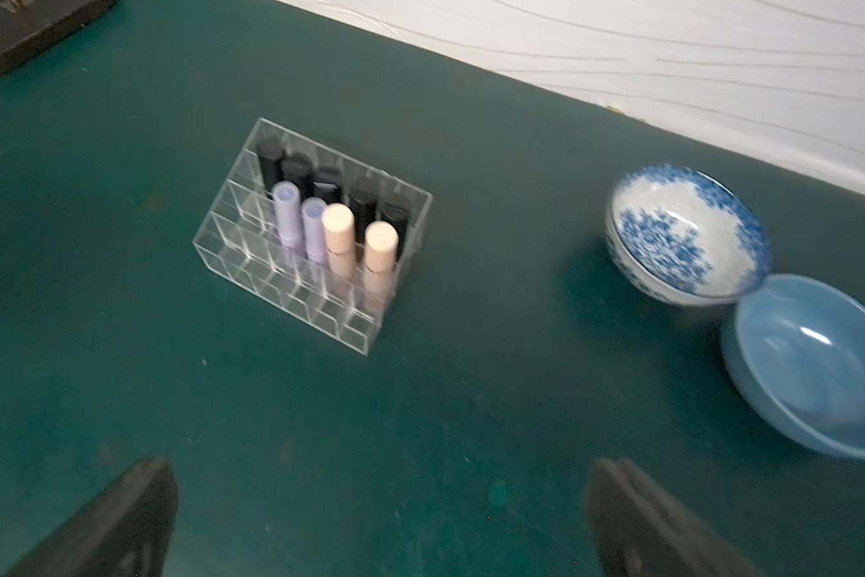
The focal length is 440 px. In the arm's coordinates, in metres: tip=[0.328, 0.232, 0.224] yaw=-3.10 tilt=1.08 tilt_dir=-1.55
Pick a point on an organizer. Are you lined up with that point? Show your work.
Organizer: at (341, 315)
Where the gripper would land if lowered vertically: (358, 539)
Offset right in the picture ≈ -0.017 m
Offset up in the picture ≈ 0.137 m
Picture right, in the arm's axes = (cos(yaw), sin(yaw)) = (cos(-3.10), sin(-3.10)) = (-0.999, -0.042)
Picture up, in the arm's axes = (-sin(yaw), cos(yaw)) = (0.042, -0.999)
Move = offset right × picture right + offset up × picture up = -0.017 × (-0.999, -0.042) + 0.137 × (0.042, -0.999) = (0.023, -0.136) m
Goal = tip + move = (0.328, 0.232) + (0.023, -0.136) = (0.351, 0.096) m
Distance to move = √(0.023² + (-0.136)²) = 0.138 m
Lined up (within 0.02 m)? 0.138 ≥ 0.02, so no
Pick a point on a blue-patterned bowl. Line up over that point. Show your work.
Blue-patterned bowl: at (685, 237)
Where the gripper would land if lowered vertically: (358, 539)
Offset right in the picture ≈ 0.271 m
Offset up in the picture ≈ 0.202 m
Picture right, in the arm's axes = (cos(yaw), sin(yaw)) = (cos(-3.10), sin(-3.10)) = (-0.999, -0.042)
Picture up, in the arm's axes = (-sin(yaw), cos(yaw)) = (0.042, -0.999)
Move = offset right × picture right + offset up × picture up = 0.271 × (-0.999, -0.042) + 0.202 × (0.042, -0.999) = (-0.262, -0.213) m
Goal = tip + move = (0.328, 0.232) + (-0.262, -0.213) = (0.066, 0.019) m
Distance to move = √((-0.262)² + (-0.213)²) = 0.338 m
Lined up already (within 0.02 m)? 0.338 ≥ 0.02, so no
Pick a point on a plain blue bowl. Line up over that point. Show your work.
Plain blue bowl: at (823, 371)
Where the gripper would land if lowered vertically: (358, 539)
Offset right in the picture ≈ 0.346 m
Offset up in the picture ≈ 0.101 m
Picture right, in the arm's axes = (cos(yaw), sin(yaw)) = (cos(-3.10), sin(-3.10)) = (-0.999, -0.042)
Picture up, in the arm's axes = (-sin(yaw), cos(yaw)) = (0.042, -0.999)
Move = offset right × picture right + offset up × picture up = 0.346 × (-0.999, -0.042) + 0.101 × (0.042, -0.999) = (-0.341, -0.115) m
Goal = tip + move = (0.328, 0.232) + (-0.341, -0.115) = (-0.013, 0.117) m
Distance to move = √((-0.341)² + (-0.115)²) = 0.360 m
Lined up already (within 0.02 m)? 0.360 ≥ 0.02, so no
